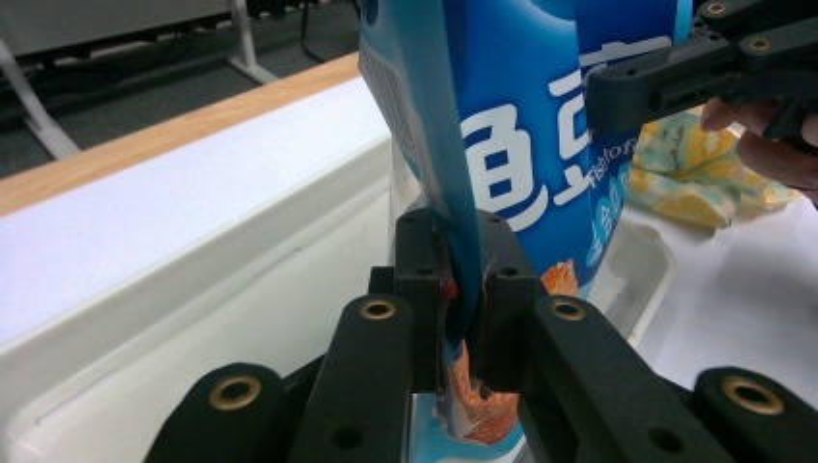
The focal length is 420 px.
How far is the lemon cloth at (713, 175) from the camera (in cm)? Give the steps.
Real span ≈ 6.8 cm
Edge pixels: (694, 222), (732, 133)
Span in the image = √((732 - 694)² + (222 - 133)²) = 97 px
Distance from the camera = focal length × real span / span in the image = 420 × 6.8 / 97 = 29.4 cm
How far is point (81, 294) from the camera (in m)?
0.236
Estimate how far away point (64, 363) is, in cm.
18.9
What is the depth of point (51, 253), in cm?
25.4
